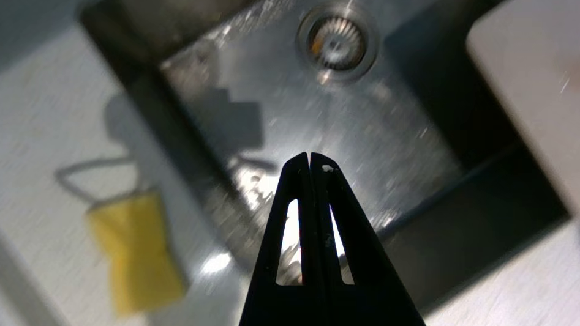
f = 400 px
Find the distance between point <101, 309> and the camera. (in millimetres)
337mm
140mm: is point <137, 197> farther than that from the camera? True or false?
true
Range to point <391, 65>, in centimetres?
58.7cm
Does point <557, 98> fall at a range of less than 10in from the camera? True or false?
false
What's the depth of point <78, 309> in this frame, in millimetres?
335mm
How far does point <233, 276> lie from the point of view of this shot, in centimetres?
34.5cm
